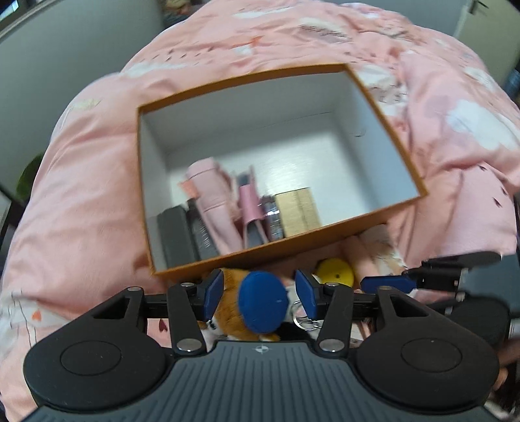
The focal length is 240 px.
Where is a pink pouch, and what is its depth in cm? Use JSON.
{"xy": [214, 193], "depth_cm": 25.7}
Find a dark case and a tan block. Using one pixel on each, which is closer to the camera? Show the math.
Dark case: at (175, 236), depth ≈ 25.3 cm
Tan block: at (297, 211), depth ≈ 27.9 cm
Depths: 25.3 < 27.9
Closer to the camera: dark case
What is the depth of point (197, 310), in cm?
9.3
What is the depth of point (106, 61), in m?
1.151
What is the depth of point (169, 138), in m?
0.344
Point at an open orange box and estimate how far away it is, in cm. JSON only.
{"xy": [380, 118], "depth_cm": 26.9}
